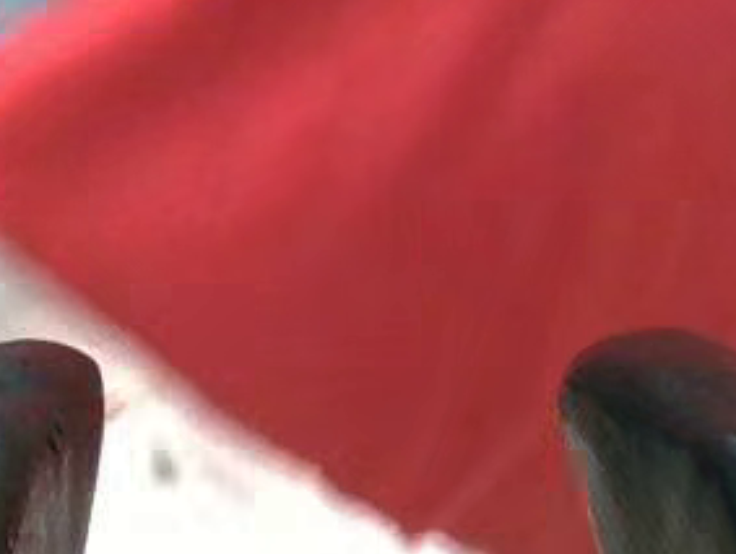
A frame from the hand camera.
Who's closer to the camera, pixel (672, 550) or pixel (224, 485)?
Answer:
pixel (672, 550)
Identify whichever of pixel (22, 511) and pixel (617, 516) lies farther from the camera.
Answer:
pixel (617, 516)
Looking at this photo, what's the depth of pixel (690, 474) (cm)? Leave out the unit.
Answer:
7.5
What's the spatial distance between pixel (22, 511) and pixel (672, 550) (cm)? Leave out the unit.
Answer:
4.7
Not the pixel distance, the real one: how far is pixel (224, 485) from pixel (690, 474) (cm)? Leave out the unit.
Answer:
77.7
